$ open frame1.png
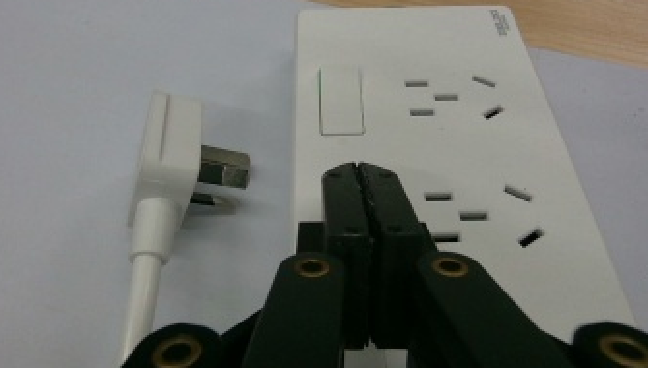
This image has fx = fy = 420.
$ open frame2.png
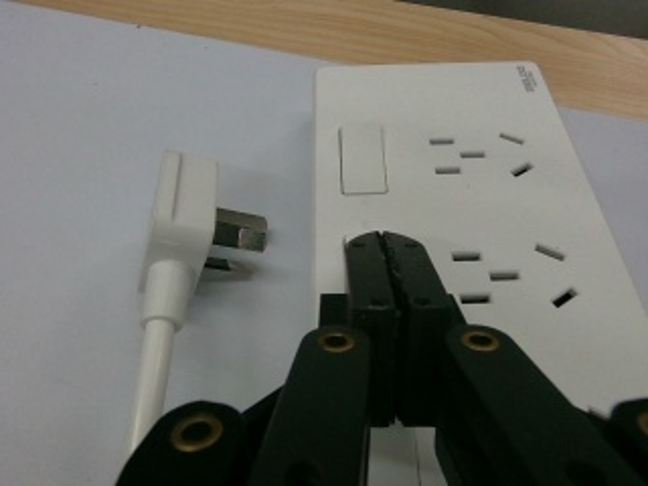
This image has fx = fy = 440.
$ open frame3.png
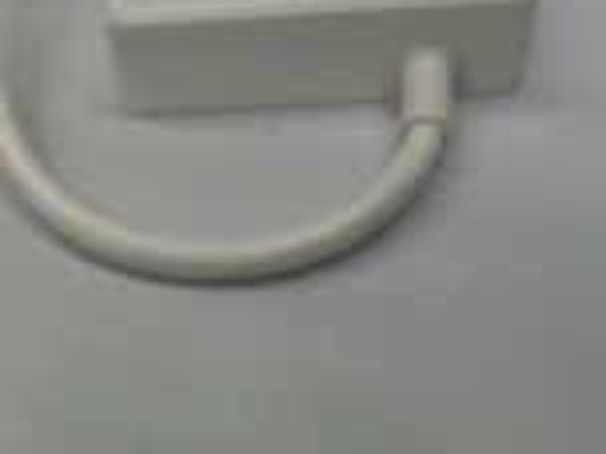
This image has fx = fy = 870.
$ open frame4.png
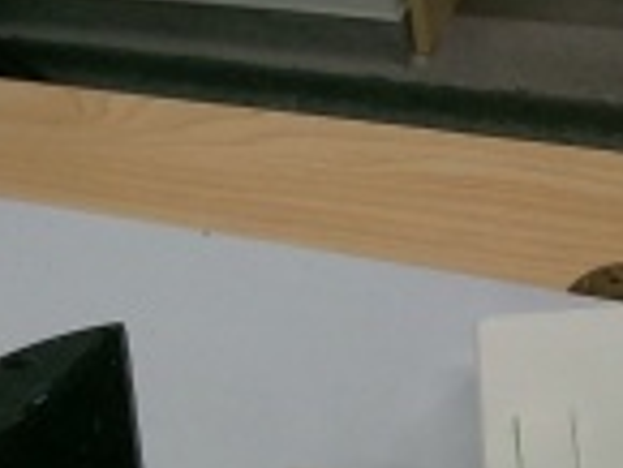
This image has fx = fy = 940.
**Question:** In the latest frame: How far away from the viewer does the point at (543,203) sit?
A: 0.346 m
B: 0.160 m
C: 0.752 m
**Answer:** A

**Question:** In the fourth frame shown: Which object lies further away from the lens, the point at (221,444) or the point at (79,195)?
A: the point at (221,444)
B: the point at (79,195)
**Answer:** B

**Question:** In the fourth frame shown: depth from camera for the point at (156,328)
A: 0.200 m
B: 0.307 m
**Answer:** B

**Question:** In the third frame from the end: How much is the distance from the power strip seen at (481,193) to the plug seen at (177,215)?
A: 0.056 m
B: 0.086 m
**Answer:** B

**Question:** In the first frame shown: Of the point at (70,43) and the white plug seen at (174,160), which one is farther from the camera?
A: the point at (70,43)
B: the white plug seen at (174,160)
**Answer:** A

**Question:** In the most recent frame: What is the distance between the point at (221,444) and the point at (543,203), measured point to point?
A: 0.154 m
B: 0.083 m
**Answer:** A

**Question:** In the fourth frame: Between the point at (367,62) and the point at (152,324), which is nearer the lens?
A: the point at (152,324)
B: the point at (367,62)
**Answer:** A

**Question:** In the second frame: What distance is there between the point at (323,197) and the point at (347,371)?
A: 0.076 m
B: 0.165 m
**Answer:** A

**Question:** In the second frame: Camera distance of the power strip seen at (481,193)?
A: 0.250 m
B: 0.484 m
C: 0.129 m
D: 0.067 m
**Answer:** C

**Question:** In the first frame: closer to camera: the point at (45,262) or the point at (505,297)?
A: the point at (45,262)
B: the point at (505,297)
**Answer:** B

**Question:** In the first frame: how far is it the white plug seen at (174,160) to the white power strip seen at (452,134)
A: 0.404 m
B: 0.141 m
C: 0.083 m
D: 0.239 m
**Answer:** C

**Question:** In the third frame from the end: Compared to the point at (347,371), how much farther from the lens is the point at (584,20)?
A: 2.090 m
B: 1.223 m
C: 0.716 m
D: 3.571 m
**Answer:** B

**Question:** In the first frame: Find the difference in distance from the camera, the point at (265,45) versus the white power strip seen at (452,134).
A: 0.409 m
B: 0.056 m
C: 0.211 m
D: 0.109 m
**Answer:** B

